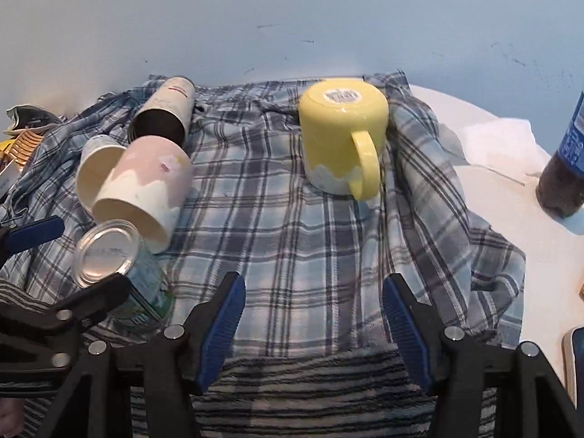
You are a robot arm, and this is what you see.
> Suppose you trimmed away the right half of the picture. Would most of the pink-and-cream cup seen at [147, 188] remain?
yes
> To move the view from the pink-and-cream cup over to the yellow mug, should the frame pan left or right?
right
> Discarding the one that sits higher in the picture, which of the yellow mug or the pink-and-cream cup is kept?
the pink-and-cream cup
